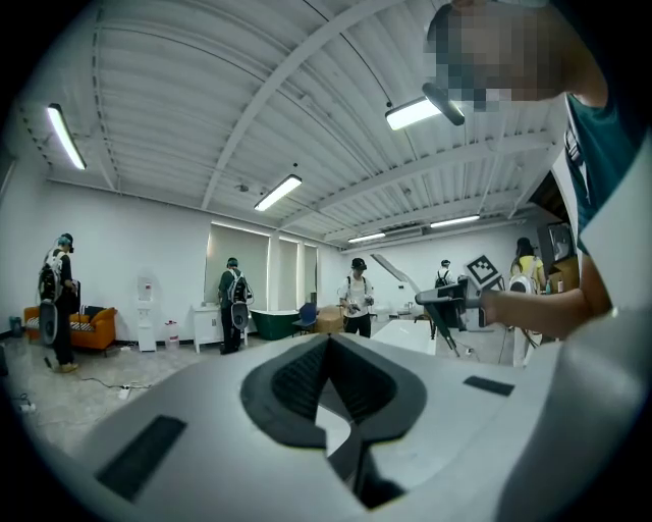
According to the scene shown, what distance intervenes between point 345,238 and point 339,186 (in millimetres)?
2414

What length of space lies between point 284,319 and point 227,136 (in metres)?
3.217

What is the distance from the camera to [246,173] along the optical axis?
76.65 inches

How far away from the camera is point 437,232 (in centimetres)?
366.2

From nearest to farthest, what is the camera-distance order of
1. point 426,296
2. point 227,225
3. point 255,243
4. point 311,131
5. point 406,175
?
point 426,296, point 311,131, point 406,175, point 227,225, point 255,243

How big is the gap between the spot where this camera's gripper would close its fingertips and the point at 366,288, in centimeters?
200.6

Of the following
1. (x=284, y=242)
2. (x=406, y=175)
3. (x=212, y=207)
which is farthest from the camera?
(x=284, y=242)

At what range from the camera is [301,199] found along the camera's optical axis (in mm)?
2818

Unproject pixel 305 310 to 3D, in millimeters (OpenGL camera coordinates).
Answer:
(-453, -1097, -3191)

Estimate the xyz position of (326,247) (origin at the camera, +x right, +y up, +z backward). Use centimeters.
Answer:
(1.1, 42.2, -518.9)

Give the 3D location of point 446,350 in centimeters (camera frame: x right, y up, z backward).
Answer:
(203.8, -153.5, -197.3)

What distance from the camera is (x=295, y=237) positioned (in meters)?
4.459

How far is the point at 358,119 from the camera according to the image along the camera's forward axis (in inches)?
48.42

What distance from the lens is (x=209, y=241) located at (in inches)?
107.37

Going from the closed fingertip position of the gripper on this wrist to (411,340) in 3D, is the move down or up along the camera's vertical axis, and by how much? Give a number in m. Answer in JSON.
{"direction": "down", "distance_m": 0.822}

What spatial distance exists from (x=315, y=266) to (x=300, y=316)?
6.727 ft

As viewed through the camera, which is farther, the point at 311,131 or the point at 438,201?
the point at 438,201

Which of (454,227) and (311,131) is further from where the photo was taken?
(454,227)

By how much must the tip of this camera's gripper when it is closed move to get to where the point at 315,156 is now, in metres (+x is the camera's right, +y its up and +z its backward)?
(-0.148, 1.389, -1.653)

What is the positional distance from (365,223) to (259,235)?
2.800 m

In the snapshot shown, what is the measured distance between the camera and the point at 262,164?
5.952 ft

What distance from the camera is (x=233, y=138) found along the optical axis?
3.829 feet

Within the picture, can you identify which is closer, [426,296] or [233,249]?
[426,296]

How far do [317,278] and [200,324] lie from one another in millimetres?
3411

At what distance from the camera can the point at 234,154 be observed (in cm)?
155.0

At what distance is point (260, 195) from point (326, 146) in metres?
1.547

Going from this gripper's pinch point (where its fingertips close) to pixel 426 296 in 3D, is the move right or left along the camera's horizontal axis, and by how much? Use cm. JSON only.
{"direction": "right", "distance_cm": 21.8}
